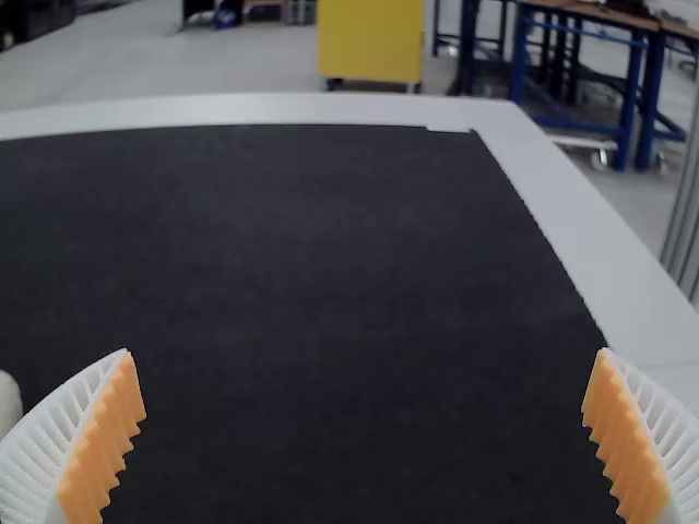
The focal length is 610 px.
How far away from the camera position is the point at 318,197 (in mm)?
649

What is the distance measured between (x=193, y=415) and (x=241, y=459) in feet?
0.163

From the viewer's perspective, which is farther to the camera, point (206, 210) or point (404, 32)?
point (404, 32)

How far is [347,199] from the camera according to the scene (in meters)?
0.645

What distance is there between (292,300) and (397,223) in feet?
0.555

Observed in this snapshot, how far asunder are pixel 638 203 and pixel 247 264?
2768 millimetres

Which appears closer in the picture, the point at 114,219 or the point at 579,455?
the point at 579,455

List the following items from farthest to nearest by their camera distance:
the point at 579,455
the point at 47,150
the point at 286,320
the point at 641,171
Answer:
the point at 641,171, the point at 47,150, the point at 286,320, the point at 579,455

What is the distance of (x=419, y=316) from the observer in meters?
0.463

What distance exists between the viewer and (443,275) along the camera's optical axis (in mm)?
516

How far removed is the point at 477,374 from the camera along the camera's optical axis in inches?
15.90

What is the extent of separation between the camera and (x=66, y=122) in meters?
0.923

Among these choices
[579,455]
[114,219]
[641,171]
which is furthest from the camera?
[641,171]

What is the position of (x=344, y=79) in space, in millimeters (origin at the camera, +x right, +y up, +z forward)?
(-94, 1404, 4123)

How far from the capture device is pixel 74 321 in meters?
0.433

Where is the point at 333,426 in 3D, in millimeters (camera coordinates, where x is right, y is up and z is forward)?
(-15, -92, 357)

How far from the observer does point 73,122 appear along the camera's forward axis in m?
0.919

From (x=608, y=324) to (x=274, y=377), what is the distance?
273 millimetres

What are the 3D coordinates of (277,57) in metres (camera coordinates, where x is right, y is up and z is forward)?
(-0.669, 1.829, 4.727)

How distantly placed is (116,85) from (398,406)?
444.6 centimetres

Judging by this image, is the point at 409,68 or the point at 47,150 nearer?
the point at 47,150

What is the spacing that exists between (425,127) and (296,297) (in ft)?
1.645

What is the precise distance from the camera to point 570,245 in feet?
1.906
